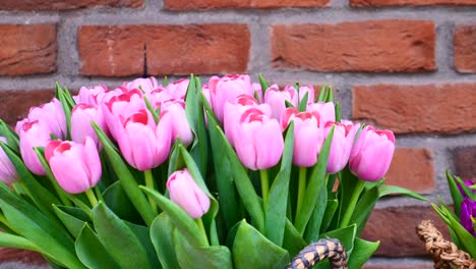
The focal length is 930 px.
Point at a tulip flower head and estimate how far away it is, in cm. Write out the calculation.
Position in the image: (74, 164)
Endpoints: (50, 142), (97, 183)
Span in pixels = √((97 - 50)² + (183 - 142)²) = 62 px
Physical span ≈ 5.4 cm
Depth = focal length × physical span / span in pixels = 930 × 5.4 / 62 = 81.0 cm
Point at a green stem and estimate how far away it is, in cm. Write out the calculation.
Position in the image: (301, 190)
Endpoints: (297, 218), (303, 167)
Span in pixels = √((303 - 297)² + (218 - 167)²) = 51 px
Physical span ≈ 4.8 cm
Depth = focal length × physical span / span in pixels = 930 × 4.8 / 51 = 87.5 cm
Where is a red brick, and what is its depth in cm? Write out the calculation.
Position in the image: (164, 50)
Endpoints: (80, 50), (249, 46)
Span in pixels = √((249 - 80)² + (50 - 46)²) = 169 px
Physical span ≈ 23.6 cm
Depth = focal length × physical span / span in pixels = 930 × 23.6 / 169 = 129.9 cm
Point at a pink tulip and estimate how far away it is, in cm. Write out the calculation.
Position in the image: (258, 140)
Endpoints: (251, 108), (264, 168)
Span in pixels = √((264 - 251)² + (168 - 108)²) = 61 px
Physical span ≈ 5.3 cm
Depth = focal length × physical span / span in pixels = 930 × 5.3 / 61 = 80.8 cm
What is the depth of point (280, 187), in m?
0.829
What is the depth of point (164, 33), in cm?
129.9
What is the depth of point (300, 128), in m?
0.836
